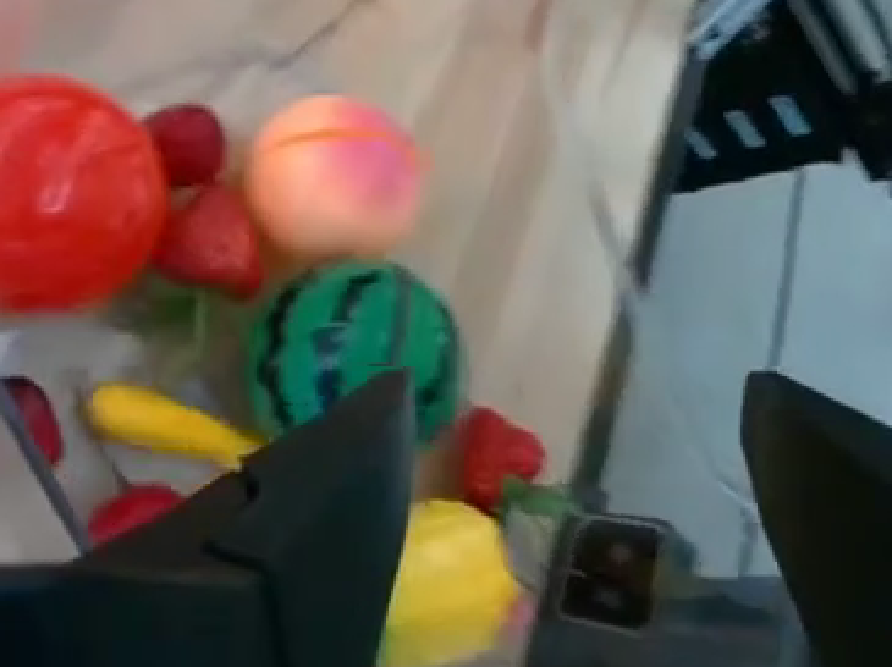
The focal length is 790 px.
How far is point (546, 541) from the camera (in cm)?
32.3
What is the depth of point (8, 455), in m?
0.194
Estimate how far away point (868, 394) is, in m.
2.714
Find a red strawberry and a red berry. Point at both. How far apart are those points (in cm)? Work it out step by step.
Red strawberry: at (206, 250), depth ≈ 20.5 cm
Red berry: at (28, 394), depth ≈ 18.3 cm
Difference across the image ≈ 4.7 cm
Depth difference = 20.5 − 18.3 = 2.2 cm
Distance = √(difference across the image² + depth difference²) = √(4.7² + 2.2²) = 5.2 cm
